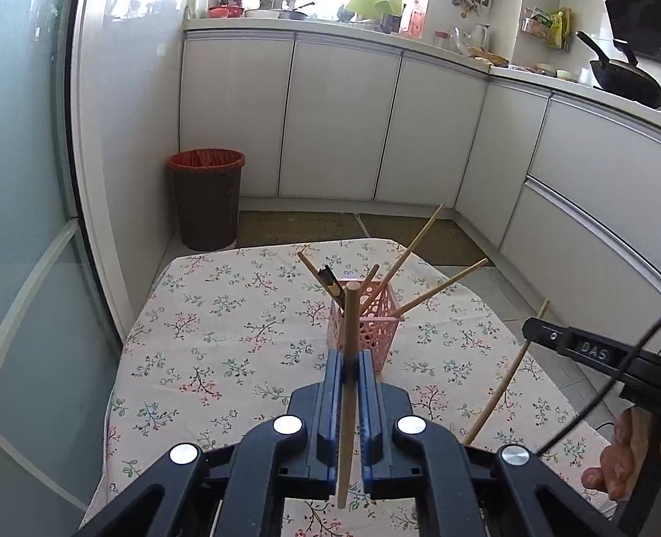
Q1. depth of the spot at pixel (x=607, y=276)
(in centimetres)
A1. 67.9 cm or so.

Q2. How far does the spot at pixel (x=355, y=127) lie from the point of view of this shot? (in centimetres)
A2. Estimated at 119.7 cm.

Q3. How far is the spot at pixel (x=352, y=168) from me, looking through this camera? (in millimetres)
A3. The depth is 1295 mm.

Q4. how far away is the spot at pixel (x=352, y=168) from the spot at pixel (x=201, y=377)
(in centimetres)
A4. Around 109.0 cm.

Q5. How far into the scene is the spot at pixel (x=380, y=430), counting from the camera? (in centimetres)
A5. That's 7.3 cm.

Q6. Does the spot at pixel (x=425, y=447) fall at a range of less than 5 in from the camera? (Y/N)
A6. Y

